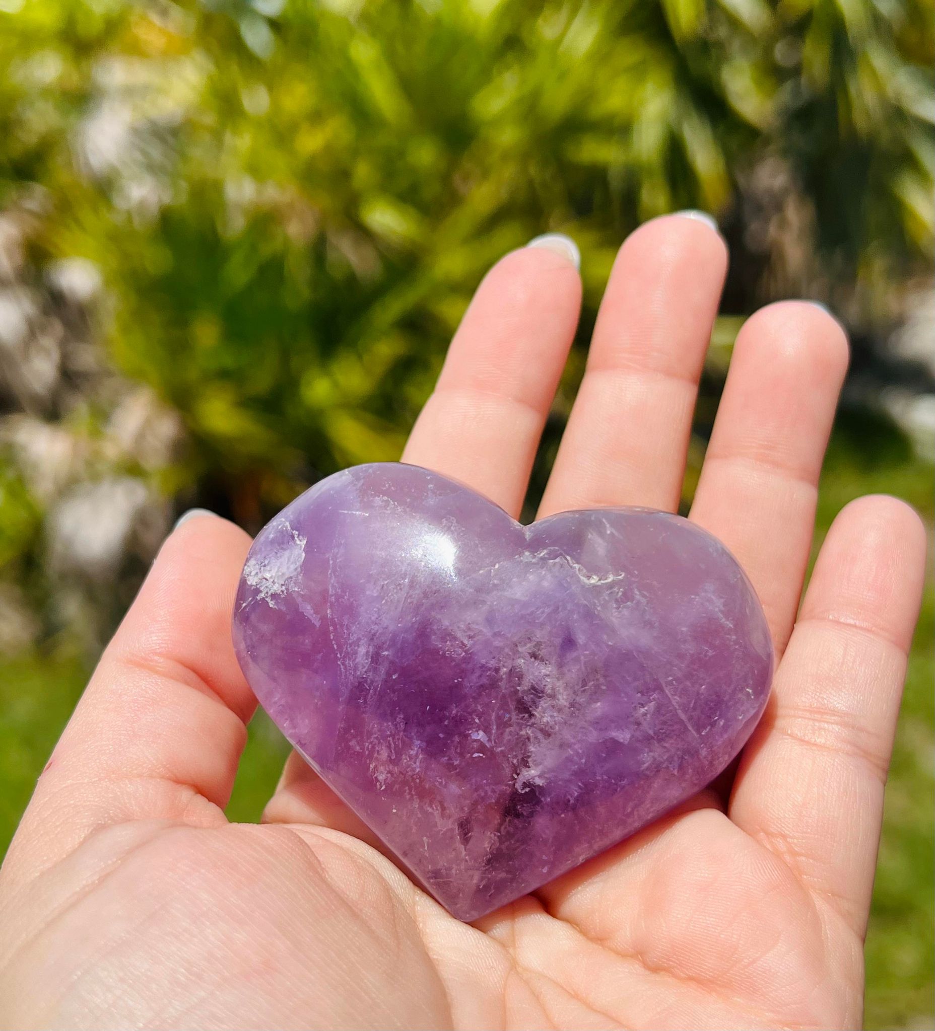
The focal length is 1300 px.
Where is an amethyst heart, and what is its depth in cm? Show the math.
Position in the image: (497, 670)
Endpoints: (233, 620), (753, 720)
Size in the image = √((753 - 233)² + (720 - 620)²) = 530 px
Real size ≈ 6.3 cm
Distance = focal length · real size / size in the image = 1300 · 6.3 / 530 = 15.5 cm
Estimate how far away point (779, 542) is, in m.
0.179
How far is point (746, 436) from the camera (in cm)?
18.3
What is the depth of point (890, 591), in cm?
16.9
